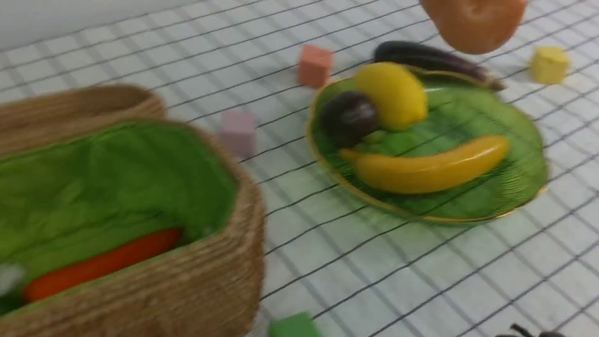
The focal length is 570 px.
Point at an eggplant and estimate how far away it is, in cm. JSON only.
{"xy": [417, 55], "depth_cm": 68.9}
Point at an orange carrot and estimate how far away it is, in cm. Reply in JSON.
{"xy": [154, 243], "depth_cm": 48.4}
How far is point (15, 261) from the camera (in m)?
0.45
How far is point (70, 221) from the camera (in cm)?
46.7
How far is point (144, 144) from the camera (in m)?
0.45
